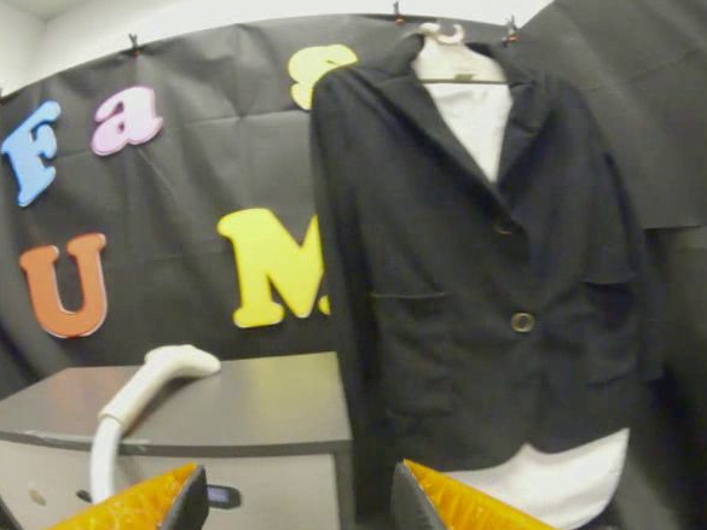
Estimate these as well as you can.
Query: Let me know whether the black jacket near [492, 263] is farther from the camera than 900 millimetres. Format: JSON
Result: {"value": false}
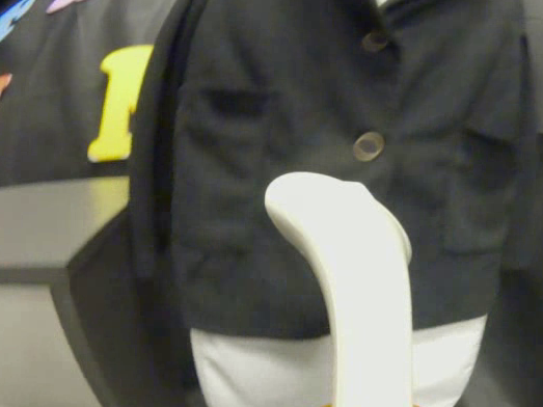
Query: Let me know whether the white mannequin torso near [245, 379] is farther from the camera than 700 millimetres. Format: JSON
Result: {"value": false}
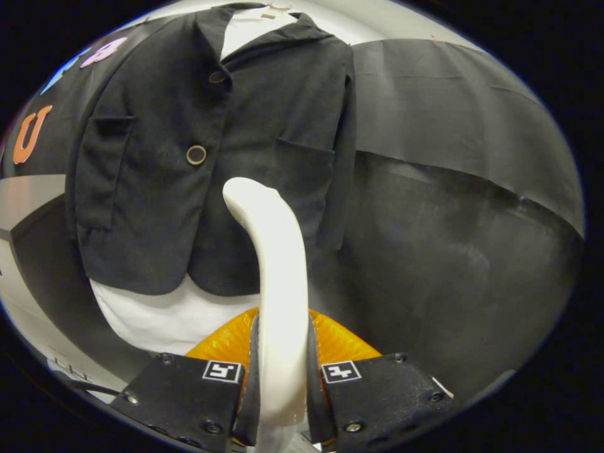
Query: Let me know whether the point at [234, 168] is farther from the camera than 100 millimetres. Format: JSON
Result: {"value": true}
